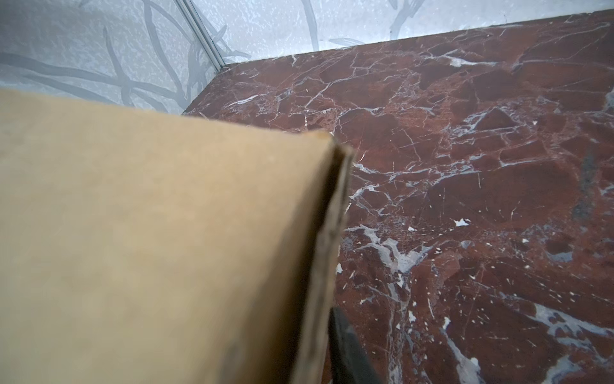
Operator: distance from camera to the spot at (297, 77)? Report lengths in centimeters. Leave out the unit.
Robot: 53.0
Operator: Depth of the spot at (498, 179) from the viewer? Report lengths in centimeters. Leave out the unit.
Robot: 25.0
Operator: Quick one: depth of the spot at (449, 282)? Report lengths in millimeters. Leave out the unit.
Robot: 213
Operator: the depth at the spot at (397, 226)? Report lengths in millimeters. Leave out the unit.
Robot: 259
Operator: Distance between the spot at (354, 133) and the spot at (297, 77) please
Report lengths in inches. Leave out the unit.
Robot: 10.1
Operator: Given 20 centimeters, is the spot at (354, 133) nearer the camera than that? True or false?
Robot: False
